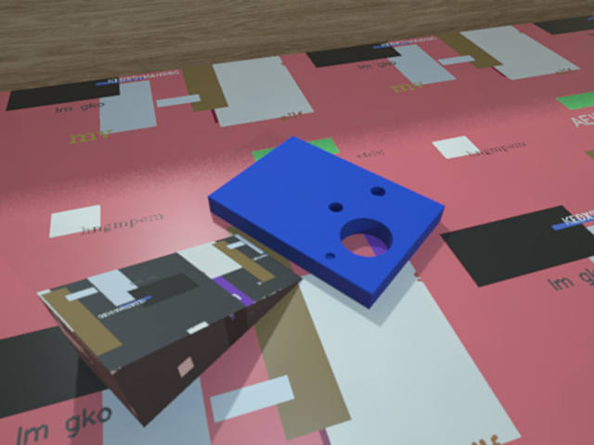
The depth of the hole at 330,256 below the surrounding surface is 0.3 centimetres.
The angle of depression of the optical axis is 45 degrees.
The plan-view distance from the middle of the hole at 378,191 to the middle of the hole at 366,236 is 5.0 centimetres.
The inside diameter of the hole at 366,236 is 3.7 centimetres.
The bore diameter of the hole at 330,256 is 0.7 centimetres.
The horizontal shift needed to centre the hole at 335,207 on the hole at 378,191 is 3.8 centimetres.
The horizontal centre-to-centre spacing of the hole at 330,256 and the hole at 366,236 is 3.2 centimetres.
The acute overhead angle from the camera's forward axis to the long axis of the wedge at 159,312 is 40 degrees.
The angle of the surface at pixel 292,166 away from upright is 90 degrees.
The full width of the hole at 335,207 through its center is 1.1 centimetres.
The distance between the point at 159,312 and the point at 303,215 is 13.1 centimetres.
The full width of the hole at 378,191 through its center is 1.2 centimetres.
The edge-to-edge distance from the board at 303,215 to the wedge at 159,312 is 0.4 centimetres.
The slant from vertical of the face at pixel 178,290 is 65 degrees.
